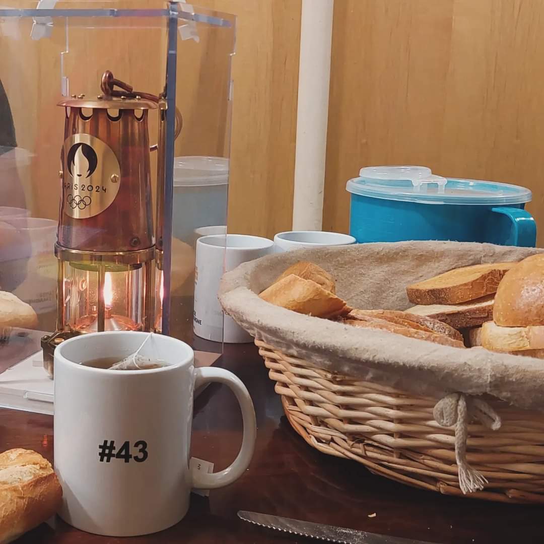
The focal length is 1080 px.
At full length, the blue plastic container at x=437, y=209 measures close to 16.4 centimetres.
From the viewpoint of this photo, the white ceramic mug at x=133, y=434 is 60.3 centimetres away.
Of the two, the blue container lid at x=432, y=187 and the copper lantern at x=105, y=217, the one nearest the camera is the copper lantern.
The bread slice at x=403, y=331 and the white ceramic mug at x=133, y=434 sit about 18.8 centimetres from each other.
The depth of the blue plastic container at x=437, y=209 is 95.0 centimetres.
